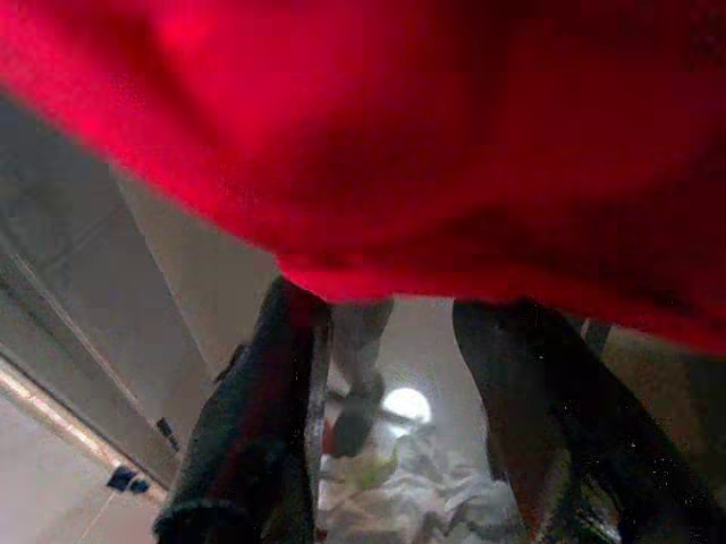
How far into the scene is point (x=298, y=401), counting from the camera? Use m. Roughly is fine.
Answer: I'd say 0.06 m.
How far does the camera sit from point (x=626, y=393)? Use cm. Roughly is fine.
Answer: Somewhere near 6 cm.
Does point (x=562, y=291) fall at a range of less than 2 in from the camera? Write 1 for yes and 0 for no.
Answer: 0
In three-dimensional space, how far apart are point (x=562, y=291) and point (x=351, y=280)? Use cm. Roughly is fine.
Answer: They're about 3 cm apart.
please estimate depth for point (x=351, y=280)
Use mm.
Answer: 68 mm or so.
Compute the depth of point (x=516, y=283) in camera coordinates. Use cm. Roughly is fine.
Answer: I'd say 7 cm.
